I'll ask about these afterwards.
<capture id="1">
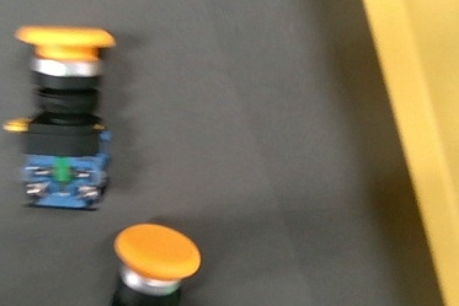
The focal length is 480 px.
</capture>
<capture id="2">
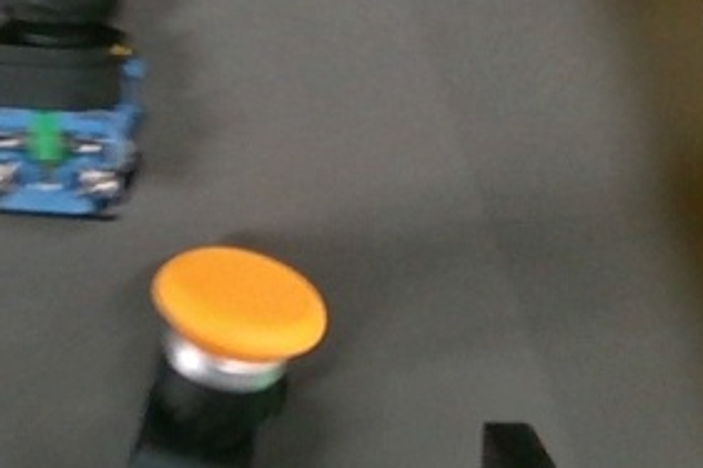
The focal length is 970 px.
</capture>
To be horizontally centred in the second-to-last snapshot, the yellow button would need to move right.
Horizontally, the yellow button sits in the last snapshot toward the left.
